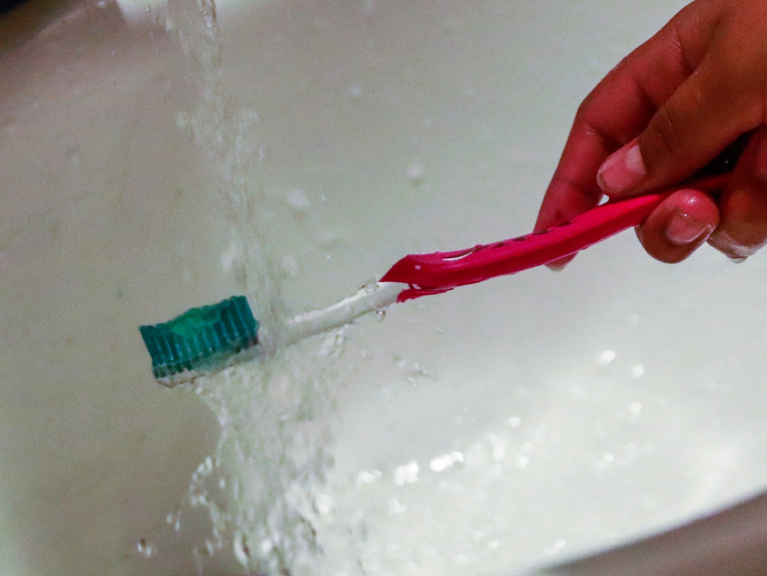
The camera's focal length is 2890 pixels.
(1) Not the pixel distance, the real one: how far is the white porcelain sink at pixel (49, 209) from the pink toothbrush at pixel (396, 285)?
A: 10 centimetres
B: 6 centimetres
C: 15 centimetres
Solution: A
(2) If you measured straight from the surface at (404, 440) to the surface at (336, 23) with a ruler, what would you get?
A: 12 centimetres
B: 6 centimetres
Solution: A
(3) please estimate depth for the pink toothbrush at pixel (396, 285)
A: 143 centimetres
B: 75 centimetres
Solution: B
